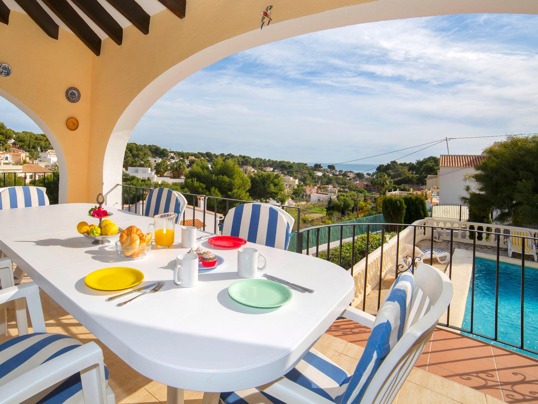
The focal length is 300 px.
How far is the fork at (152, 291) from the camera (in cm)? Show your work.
Edges: (118, 306), (165, 281)
Physical size ~ 15.4 cm
Apparent size = sqrt((165 - 118)**2 + (306 - 281)**2) = 53 px
Depth = focal length * physical size / apparent size = 300 * 15.4 / 53 = 87.2 cm
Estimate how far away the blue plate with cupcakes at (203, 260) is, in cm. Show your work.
Edges: (198, 246), (212, 269)
Physical size ~ 9.6 cm
Apparent size = sqrt((212 - 198)**2 + (269 - 246)**2) = 27 px
Depth = focal length * physical size / apparent size = 300 * 9.6 / 27 = 106.7 cm
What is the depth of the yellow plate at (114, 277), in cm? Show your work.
Edges: (84, 278), (143, 278)
Physical size ~ 18.4 cm
Apparent size = 143 - 84 = 59 px
Depth = focal length * physical size / apparent size = 300 * 18.4 / 59 = 93.6 cm
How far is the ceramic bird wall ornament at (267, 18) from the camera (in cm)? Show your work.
Edges: (272, 5), (261, 29)
Physical size ~ 21.0 cm
Apparent size = sqrt((272 - 261)**2 + (29 - 5)**2) = 26 px
Depth = focal length * physical size / apparent size = 300 * 21.0 / 26 = 242.3 cm
